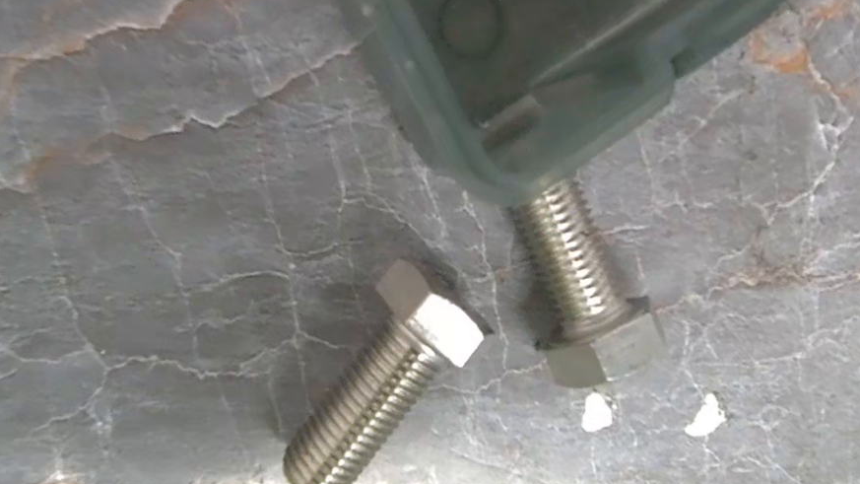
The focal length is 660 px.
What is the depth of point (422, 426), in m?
0.154
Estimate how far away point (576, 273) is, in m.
0.140
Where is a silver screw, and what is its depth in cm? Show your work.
Location: (431, 334)
Opposite edges: (286, 477), (444, 296)
Size in the image = sqrt((444 - 286)^2 + (477 - 296)^2) = 240 px
Physical size: about 4.9 cm
Depth = focal length * physical size / size in the image = 660 * 4.9 / 240 = 13.5 cm
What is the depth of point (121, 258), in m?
0.139
